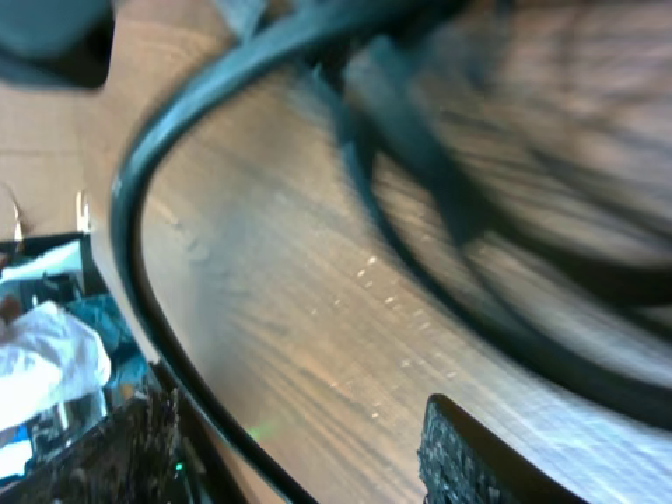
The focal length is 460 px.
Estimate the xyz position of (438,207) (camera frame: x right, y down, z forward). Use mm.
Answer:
(39, -17, 177)

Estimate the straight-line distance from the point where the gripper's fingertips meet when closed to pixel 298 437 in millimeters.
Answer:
216

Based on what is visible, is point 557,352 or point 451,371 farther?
point 451,371

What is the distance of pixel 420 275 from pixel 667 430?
9.0cm

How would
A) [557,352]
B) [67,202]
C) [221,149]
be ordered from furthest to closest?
[67,202]
[221,149]
[557,352]

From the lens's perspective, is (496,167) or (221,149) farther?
(221,149)

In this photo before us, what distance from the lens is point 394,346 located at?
0.208 m

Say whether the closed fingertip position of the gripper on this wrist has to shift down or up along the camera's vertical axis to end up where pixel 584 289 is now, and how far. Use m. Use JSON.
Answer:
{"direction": "up", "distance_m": 0.023}

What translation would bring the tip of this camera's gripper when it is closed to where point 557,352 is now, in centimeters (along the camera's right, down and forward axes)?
(7.8, -0.3, 5.5)

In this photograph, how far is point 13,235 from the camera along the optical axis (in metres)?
0.721

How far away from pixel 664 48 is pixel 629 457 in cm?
11.2

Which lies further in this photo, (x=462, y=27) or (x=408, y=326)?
(x=408, y=326)

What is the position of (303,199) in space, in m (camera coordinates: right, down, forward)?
(-0.018, -0.028, 0.246)

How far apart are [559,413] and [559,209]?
0.066m

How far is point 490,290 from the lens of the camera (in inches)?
6.48

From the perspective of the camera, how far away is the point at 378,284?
0.210 m

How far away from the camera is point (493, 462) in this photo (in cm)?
6.7

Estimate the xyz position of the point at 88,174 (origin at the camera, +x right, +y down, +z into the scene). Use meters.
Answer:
(-0.408, -0.128, 0.717)

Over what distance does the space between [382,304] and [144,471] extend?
14.5 cm

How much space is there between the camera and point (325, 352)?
252mm

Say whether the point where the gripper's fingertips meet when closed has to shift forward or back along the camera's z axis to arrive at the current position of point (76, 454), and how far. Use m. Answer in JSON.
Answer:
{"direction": "back", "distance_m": 0.033}

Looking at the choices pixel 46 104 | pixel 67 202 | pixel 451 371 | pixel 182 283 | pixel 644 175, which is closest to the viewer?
pixel 644 175

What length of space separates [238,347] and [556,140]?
0.271 metres

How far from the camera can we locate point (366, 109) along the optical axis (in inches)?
7.78

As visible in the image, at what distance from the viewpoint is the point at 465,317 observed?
175mm

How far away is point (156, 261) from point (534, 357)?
0.422m

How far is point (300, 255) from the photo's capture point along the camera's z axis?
0.843 ft
